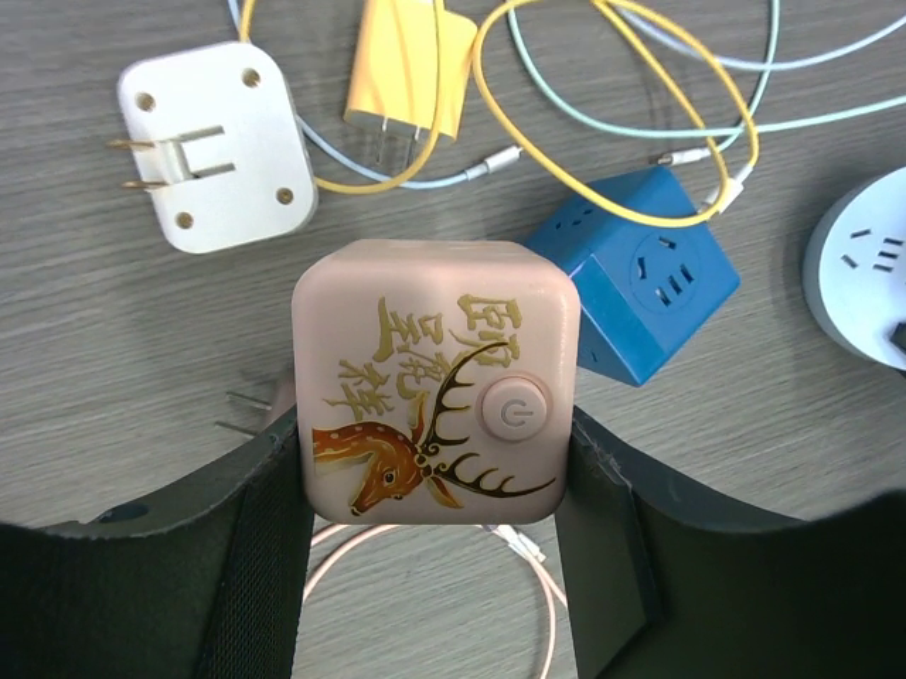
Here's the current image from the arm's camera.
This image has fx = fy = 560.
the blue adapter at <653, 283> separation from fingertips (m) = 0.099
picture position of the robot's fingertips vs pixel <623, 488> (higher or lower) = higher
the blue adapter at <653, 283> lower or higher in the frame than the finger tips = higher
